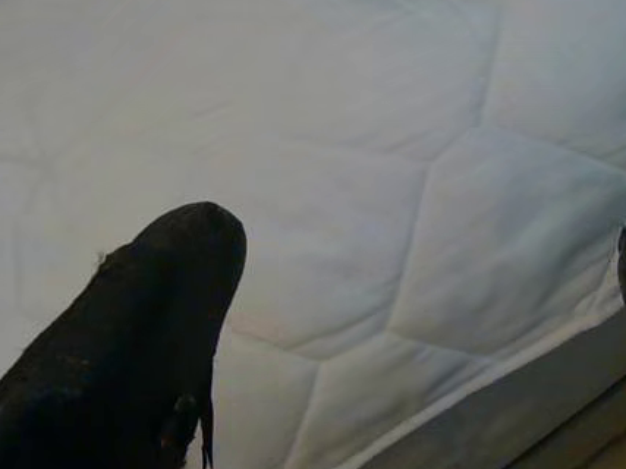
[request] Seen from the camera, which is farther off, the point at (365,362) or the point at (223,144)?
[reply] the point at (223,144)
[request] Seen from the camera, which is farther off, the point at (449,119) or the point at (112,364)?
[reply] the point at (449,119)
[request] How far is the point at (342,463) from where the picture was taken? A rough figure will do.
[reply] about 31 cm
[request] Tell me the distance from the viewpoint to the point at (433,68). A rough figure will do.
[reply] about 31 cm
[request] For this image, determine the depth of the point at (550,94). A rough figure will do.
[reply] about 29 cm
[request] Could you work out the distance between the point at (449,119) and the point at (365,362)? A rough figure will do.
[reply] about 13 cm
